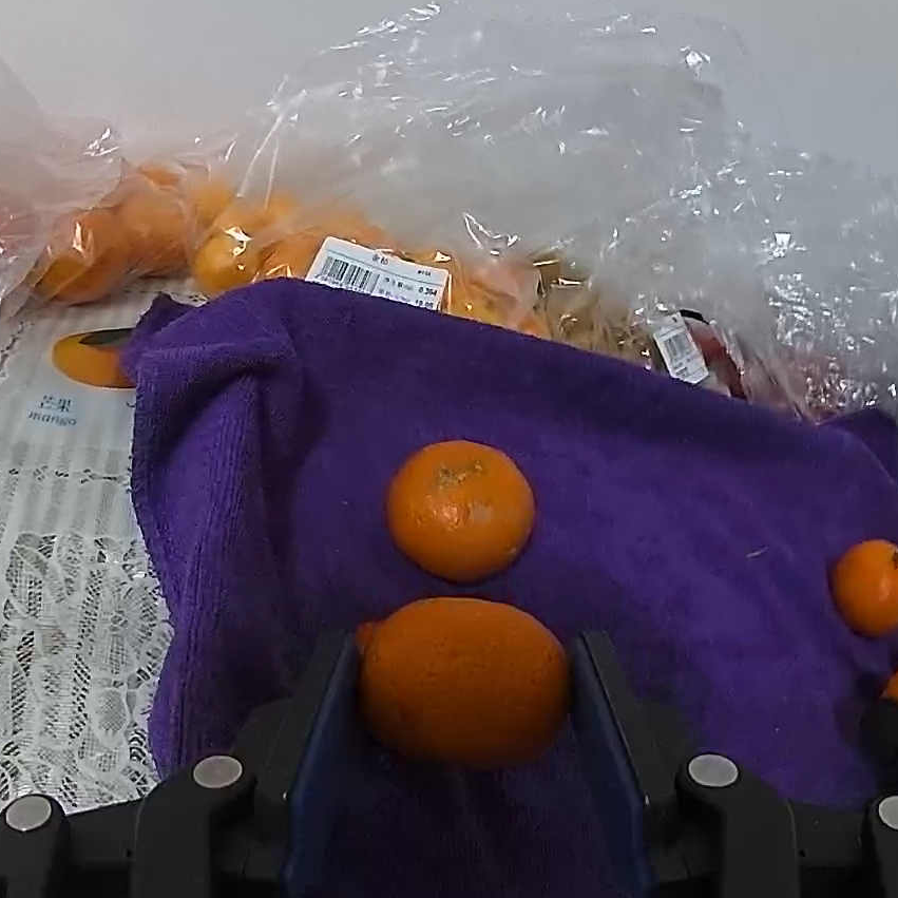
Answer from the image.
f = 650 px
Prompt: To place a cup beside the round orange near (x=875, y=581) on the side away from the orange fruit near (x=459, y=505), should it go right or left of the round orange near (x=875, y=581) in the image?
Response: right

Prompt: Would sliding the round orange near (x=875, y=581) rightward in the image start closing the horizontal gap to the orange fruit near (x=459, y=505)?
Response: no

